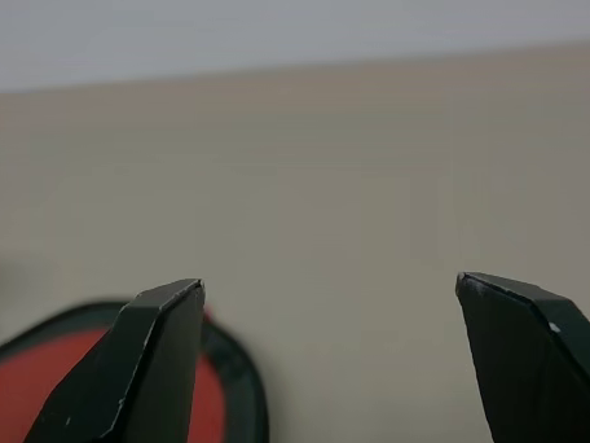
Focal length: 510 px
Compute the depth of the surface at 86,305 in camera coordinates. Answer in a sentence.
I'd say 25.7 cm.
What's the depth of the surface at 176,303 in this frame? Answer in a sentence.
It's roughly 8.2 cm from the lens.
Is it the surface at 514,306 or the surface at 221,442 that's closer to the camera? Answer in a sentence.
The surface at 514,306 is in front.
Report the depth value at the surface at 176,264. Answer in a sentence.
It's about 29.3 cm away.
